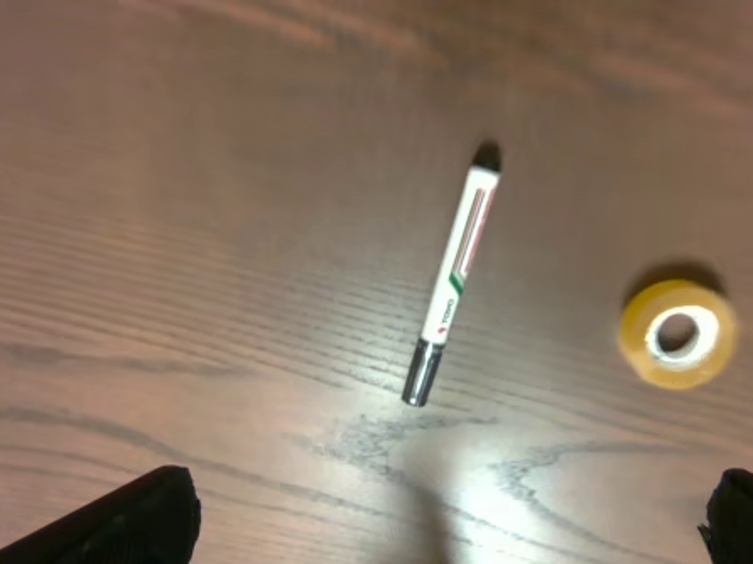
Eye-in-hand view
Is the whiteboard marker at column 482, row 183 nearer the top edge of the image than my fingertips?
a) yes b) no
a
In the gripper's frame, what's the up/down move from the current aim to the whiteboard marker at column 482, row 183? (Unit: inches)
0.3 in up
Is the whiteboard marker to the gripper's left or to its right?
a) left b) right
b
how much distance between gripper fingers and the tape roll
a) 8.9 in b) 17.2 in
a
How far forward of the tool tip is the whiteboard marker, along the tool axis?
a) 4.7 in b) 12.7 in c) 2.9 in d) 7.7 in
d
